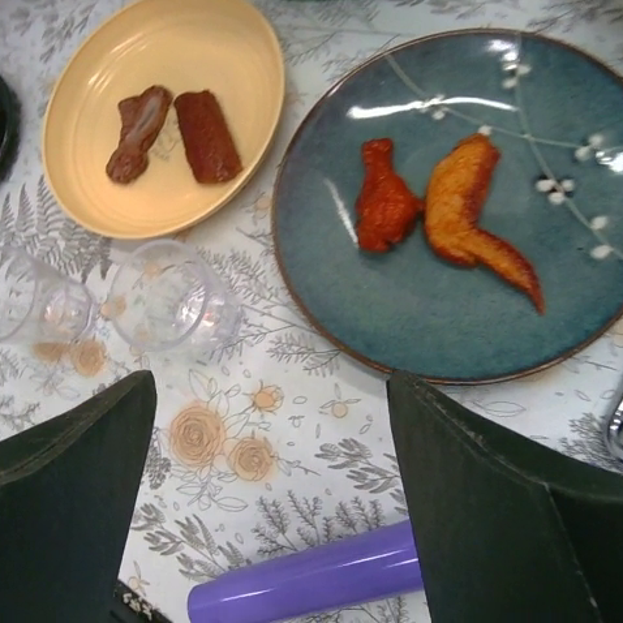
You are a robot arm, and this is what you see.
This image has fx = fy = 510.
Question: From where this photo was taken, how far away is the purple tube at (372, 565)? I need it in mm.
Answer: 257 millimetres

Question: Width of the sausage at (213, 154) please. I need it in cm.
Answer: 3.3 centimetres

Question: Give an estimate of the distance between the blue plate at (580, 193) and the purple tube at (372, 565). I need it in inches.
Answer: 9.0 inches

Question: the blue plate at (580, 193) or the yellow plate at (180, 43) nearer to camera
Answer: the blue plate

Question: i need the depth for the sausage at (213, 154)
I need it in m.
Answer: 0.352 metres

